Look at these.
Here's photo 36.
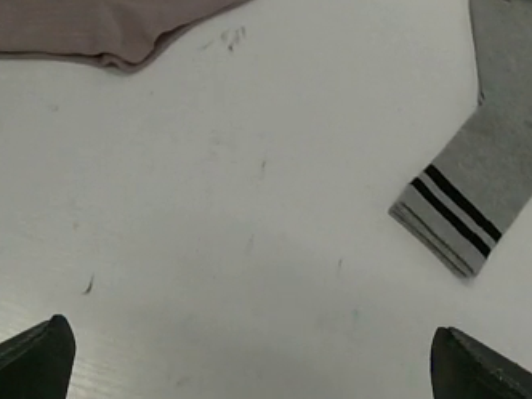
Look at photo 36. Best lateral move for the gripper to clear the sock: left.
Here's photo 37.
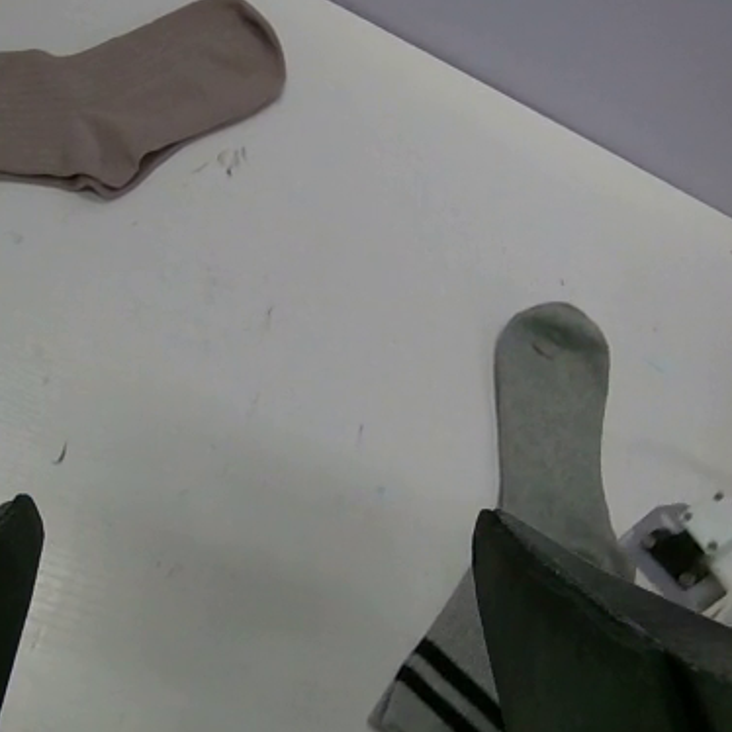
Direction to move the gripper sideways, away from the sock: right.
